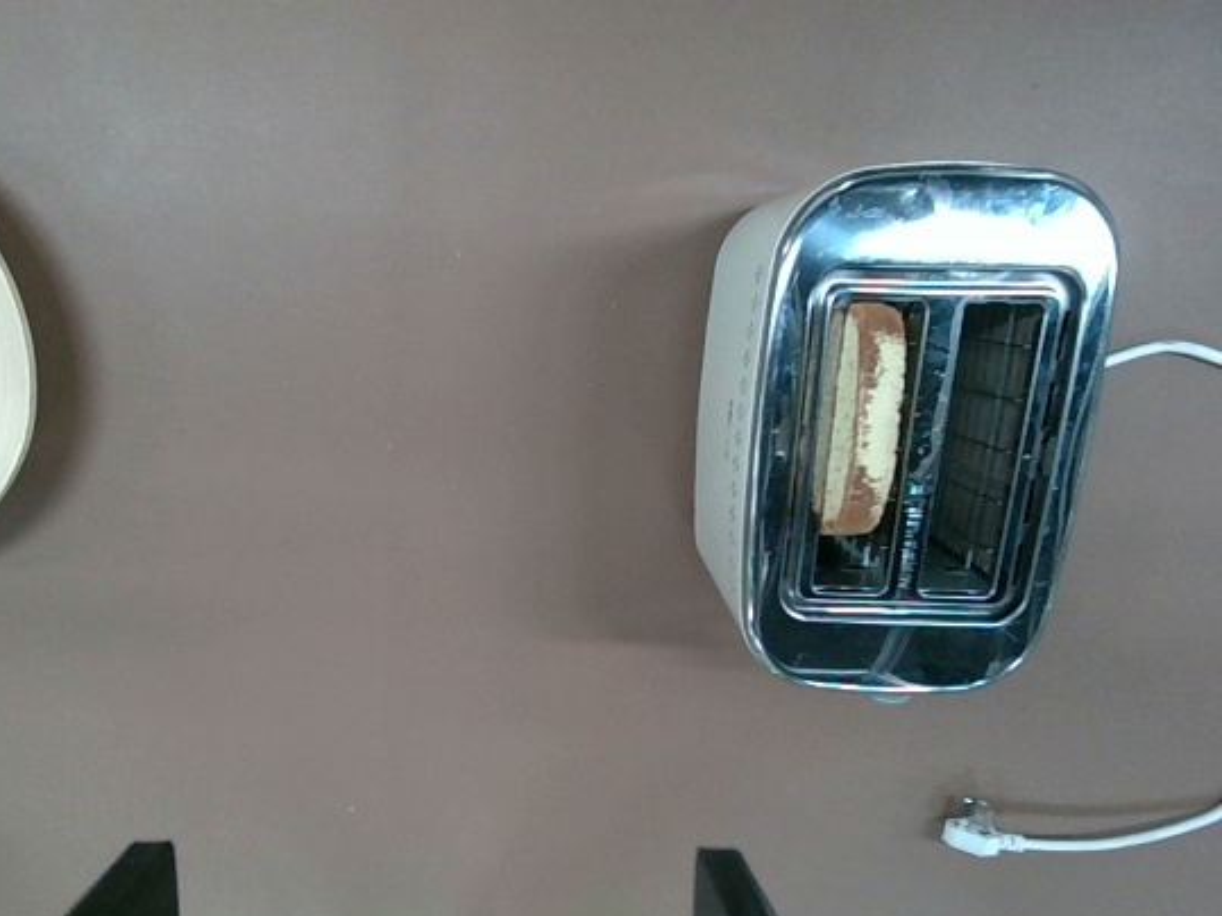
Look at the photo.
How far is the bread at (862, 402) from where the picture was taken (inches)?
approx. 14.6 inches
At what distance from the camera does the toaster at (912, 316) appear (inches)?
approx. 15.9 inches
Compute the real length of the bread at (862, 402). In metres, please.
approx. 0.101 metres
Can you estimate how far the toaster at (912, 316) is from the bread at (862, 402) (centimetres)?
approx. 6.9 centimetres
